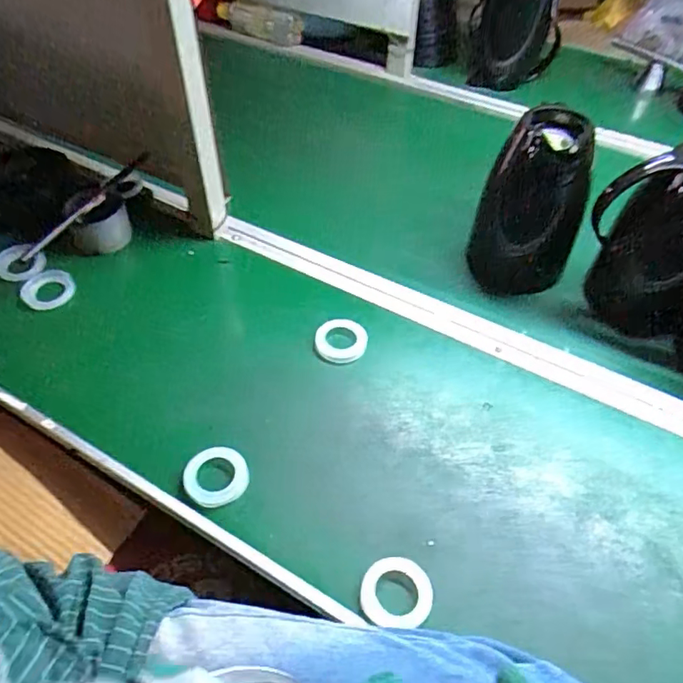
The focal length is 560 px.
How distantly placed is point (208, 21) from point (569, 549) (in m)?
1.325

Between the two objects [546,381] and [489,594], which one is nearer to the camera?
[489,594]

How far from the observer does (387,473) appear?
21.55 inches

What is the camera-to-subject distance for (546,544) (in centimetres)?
50.8

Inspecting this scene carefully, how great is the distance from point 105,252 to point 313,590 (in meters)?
0.516

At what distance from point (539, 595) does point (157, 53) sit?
0.645 m

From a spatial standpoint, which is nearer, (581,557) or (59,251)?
(581,557)

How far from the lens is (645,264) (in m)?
0.656

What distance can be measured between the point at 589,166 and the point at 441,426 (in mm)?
331

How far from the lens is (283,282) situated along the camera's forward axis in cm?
72.5

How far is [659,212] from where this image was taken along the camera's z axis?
2.001 feet

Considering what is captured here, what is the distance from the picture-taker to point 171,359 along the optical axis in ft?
2.220

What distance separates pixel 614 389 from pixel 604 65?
0.930 meters

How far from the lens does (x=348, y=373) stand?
63.6 cm

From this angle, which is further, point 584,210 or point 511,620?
point 584,210

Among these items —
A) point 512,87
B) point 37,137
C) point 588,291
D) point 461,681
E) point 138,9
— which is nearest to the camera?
point 461,681

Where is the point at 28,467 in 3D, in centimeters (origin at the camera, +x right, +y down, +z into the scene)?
(-32.7, 13.1, 58.2)

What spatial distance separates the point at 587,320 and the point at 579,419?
17.1cm

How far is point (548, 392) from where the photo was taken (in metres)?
0.636

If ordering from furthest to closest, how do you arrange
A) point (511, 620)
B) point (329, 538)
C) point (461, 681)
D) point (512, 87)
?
point (512, 87)
point (329, 538)
point (511, 620)
point (461, 681)

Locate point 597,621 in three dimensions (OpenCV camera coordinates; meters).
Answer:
(0.215, 0.235, 0.468)

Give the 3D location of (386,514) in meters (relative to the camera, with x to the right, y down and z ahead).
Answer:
(0.042, 0.162, 0.522)

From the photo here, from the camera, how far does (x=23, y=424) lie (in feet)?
1.945
